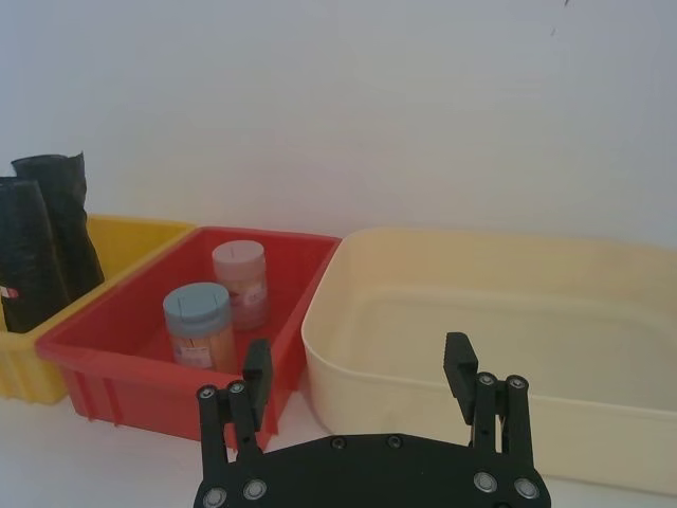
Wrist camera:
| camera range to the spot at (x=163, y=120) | 50.9 cm. |
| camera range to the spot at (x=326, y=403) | 27.7 cm. |
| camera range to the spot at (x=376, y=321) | 41.2 cm. |
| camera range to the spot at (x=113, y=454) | 28.4 cm. |
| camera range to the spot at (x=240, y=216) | 53.9 cm. |
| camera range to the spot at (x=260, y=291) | 39.3 cm. |
